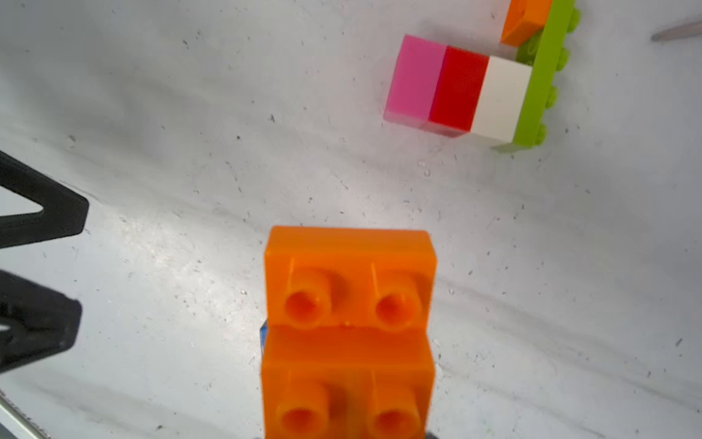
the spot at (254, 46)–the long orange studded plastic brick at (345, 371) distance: 0.187 metres
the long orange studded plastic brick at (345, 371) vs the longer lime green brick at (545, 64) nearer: the long orange studded plastic brick
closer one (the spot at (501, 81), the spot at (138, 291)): the spot at (501, 81)
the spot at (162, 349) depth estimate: 0.231 metres
